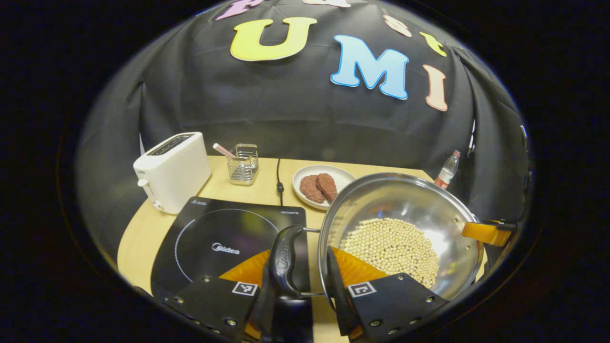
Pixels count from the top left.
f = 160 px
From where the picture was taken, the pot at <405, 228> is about 21.4cm away.
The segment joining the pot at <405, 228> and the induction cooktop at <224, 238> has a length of 33.0cm.
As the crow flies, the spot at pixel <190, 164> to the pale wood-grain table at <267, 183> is 25.5cm.
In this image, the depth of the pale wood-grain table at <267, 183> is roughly 48.7cm.
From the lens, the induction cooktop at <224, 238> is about 23.1cm away.
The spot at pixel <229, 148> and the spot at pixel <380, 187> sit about 62.5cm from each other.
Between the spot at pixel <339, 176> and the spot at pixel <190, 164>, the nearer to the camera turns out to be the spot at pixel <190, 164>.
